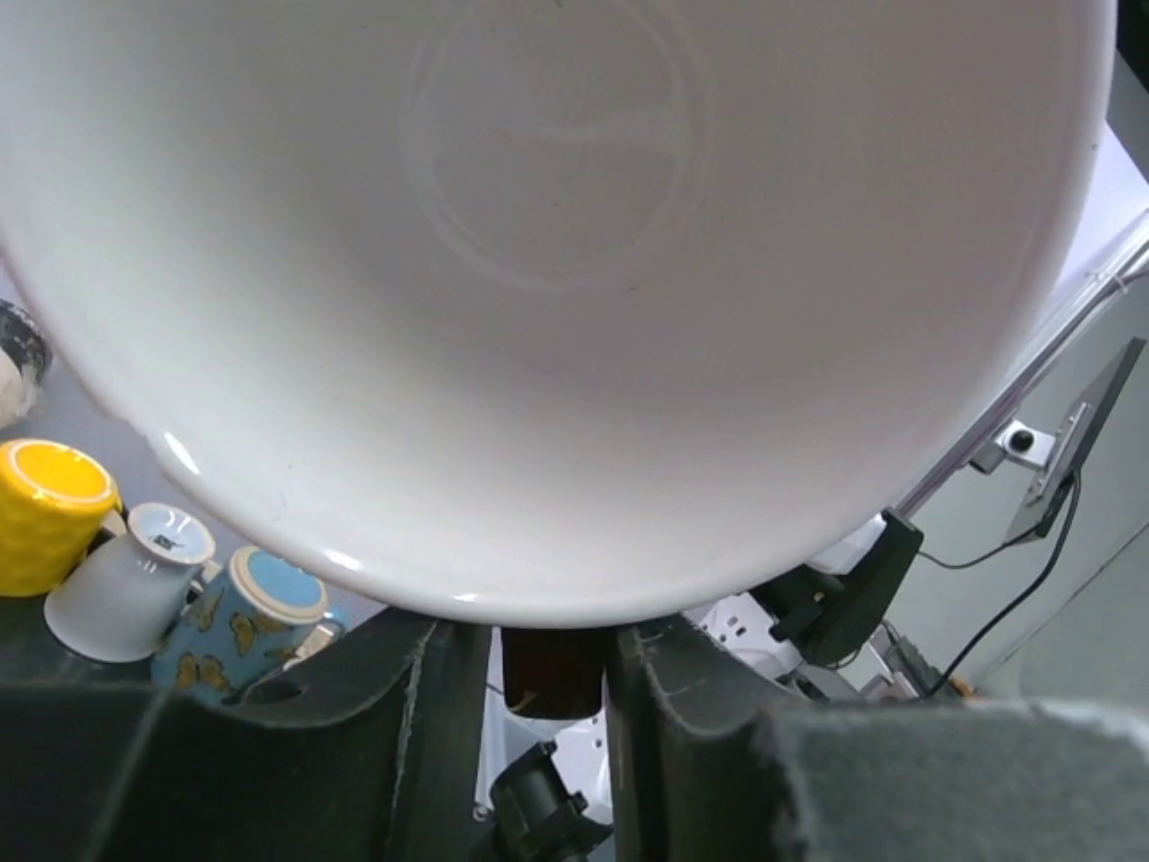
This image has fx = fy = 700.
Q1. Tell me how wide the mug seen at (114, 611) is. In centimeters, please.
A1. 7.6cm

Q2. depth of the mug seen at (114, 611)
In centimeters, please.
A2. 50.5cm

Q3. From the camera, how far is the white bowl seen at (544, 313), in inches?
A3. 5.3in

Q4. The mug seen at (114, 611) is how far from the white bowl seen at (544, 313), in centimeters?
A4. 52.3cm

